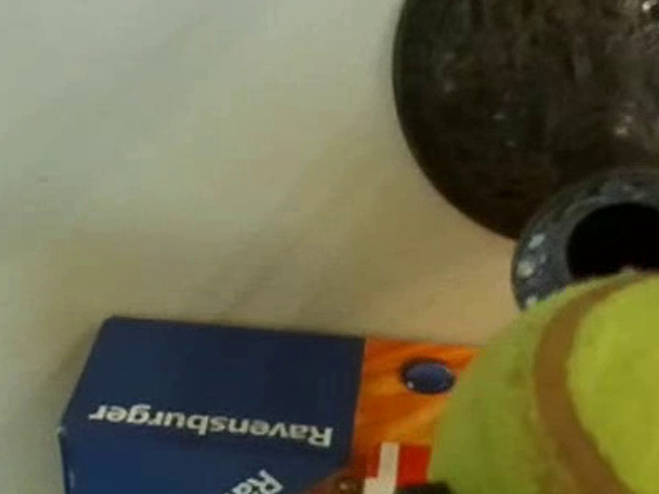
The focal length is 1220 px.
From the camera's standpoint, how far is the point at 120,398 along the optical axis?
1.005 feet

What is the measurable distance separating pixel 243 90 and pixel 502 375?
16.1cm

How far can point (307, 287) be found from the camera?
12.98 inches

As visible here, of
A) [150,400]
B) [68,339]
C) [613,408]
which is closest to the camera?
[613,408]

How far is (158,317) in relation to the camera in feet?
1.110

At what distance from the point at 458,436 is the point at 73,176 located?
0.602 feet

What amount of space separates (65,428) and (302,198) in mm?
82

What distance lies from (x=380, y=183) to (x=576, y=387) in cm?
16.8

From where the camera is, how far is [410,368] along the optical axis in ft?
1.065

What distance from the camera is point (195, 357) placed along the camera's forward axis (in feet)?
1.060

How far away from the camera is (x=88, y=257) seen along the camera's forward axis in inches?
13.02

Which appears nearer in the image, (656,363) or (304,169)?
(656,363)

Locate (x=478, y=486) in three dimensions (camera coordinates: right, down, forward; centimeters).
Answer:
(1.9, 3.1, 15.2)

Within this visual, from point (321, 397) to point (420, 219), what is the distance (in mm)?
53

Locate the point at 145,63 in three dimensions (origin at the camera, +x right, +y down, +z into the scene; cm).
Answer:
(-4.3, -4.2, 30.1)

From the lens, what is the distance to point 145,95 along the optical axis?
30.5cm

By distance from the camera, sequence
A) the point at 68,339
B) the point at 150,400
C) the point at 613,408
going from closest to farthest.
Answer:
the point at 613,408 → the point at 150,400 → the point at 68,339

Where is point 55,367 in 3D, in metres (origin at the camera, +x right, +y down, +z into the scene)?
(-0.077, 0.035, 0.350)

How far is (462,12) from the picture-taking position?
0.281 m

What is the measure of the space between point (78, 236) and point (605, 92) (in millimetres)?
144

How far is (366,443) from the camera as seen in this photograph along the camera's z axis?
0.298 m
